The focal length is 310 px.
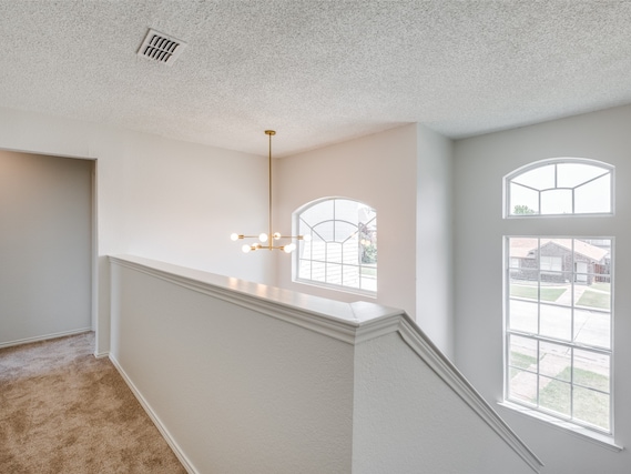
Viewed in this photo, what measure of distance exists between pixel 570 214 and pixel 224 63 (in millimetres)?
3613

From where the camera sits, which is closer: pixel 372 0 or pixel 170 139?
pixel 372 0

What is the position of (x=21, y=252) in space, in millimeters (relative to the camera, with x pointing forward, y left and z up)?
(3728, 3623, -191)

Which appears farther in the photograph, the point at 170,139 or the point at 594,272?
the point at 170,139

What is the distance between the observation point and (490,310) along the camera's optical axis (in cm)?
371

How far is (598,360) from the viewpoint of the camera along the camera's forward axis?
309cm

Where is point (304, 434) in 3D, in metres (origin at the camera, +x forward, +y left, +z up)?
(1.03, 0.04, -0.66)

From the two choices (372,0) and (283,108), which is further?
(283,108)

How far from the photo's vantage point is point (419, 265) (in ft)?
11.5

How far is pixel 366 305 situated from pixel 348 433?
382 mm

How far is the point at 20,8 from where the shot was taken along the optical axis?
1.67m

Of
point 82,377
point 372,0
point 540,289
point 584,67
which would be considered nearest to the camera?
point 372,0

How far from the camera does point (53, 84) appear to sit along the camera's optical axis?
251 cm

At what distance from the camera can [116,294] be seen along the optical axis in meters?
3.08

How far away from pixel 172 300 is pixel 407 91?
2.50 m

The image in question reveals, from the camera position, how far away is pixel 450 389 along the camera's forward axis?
123cm

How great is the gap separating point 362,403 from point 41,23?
2634 millimetres

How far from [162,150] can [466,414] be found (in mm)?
4163

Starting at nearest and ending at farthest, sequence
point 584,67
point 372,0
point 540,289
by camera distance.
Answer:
1. point 372,0
2. point 584,67
3. point 540,289

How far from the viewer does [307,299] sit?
116 cm

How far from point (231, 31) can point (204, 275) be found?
150 centimetres

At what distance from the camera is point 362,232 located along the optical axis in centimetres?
439

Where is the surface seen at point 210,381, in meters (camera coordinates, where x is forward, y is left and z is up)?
(1.55, 0.53, -0.73)
